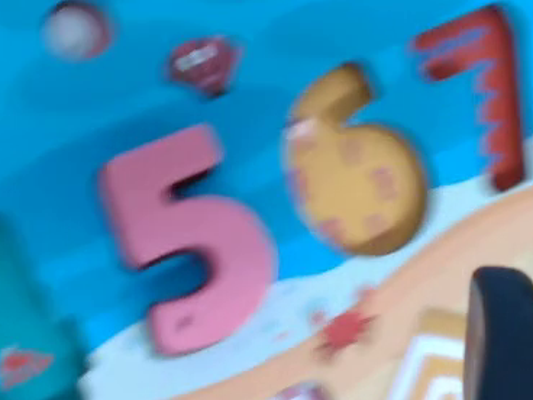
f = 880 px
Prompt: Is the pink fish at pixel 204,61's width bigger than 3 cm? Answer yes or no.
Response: No.

